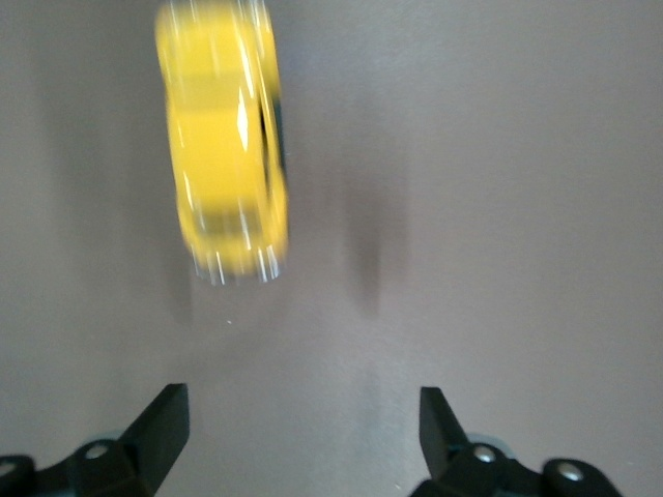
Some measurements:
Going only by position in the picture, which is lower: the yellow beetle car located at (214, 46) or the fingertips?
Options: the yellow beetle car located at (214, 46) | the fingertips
the fingertips
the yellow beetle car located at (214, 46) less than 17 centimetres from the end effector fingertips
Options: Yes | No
Yes
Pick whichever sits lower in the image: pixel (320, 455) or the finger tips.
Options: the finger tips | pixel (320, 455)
pixel (320, 455)
